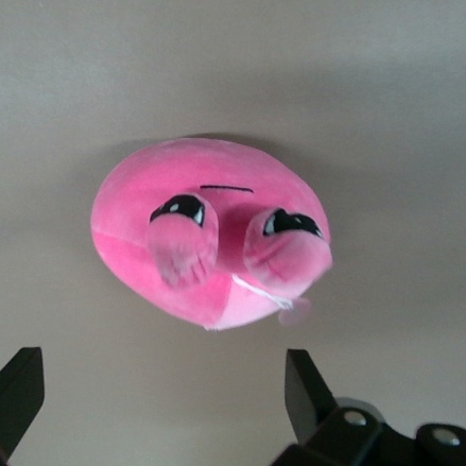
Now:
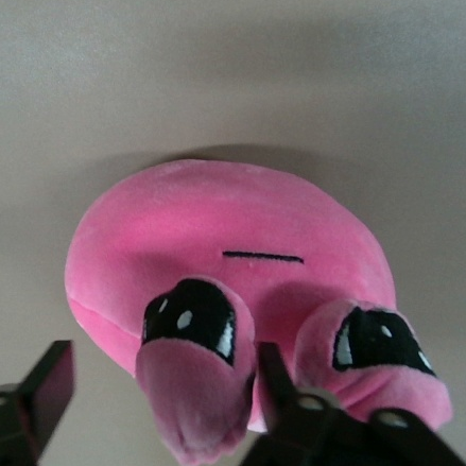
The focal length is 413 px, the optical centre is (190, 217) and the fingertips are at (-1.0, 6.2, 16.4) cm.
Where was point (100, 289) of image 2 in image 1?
[118, 219]
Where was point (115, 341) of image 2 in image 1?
[128, 256]
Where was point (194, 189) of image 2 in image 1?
[182, 150]
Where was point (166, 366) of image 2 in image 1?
[163, 227]
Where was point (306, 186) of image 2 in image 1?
[261, 153]
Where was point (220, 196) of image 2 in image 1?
[199, 154]
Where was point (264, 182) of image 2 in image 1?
[231, 148]
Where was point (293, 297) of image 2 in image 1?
[245, 212]
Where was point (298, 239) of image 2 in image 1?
[251, 178]
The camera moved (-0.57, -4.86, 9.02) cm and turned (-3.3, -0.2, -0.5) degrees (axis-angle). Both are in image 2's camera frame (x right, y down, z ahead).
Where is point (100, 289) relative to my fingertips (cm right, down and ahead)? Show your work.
In image 1: (118, 219)
Lens distortion: small
With the camera's turn undone = (118, 219) rotated by (3.3, 0.2, 0.5) degrees = (119, 195)
Shift in y = 195 − 289 = -94 px
Pixels from centre = 195 − 217 = -22 px
Depth = (focal length × move down − pixels from centre × move ahead) ÷ shift = (413 × (-4.86) − (-22) × 9.02) ÷ (-94) = (-2007.18 − (-198.44)) ÷ (-94) = -1808.74 ÷ (-94) = 19.2 cm
Right of the camera = (x − centre x) × depth ÷ focal length = (100 − 190) × 19.2 ÷ 413 = -4.2 cm
Down from the camera = (y − centre y) × depth ÷ focal length = (289 − 217) × 19.2 ÷ 413 = 3.3 cm
Offset = (right, down, depth) − fingertips = (-4.2, 3.3, 19.2) − (-1.0, 6.2, 16.4) = (-3.2, -2.9, 2.8) cm
Is that point where the fingertips would close? no
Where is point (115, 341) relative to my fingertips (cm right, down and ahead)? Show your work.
In image 1: (128, 256)
Lens distortion: small
With the camera's turn undone = (128, 256) rotated by (3.3, 0.2, 0.5) degrees = (129, 232)
Shift in y = 232 − 341 = -109 px
Pixels from centre = 232 − 217 = 15 px
Depth = (focal length × move down − pixels from centre × move ahead) ÷ shift = (413 × (-4.86) − 15 × 9.02) ÷ (-109) = (-2007.18 − 135.3) ÷ (-109) = -2142.48 ÷ (-109) = 19.7 cm
Right of the camera = (x − centre x) × depth ÷ focal length = (115 − 190) × 19.7 ÷ 413 = -3.6 cm
Down from the camera = (y − centre y) × depth ÷ focal length = (341 − 217) × 19.7 ÷ 413 = 5.9 cm
Offset = (right, down, depth) − fingertips = (-3.6, 5.9, 19.7) − (-1.0, 6.2, 16.4) = (-2.6, -0.3, 3.3) cm
Is that point where the fingertips would close? no
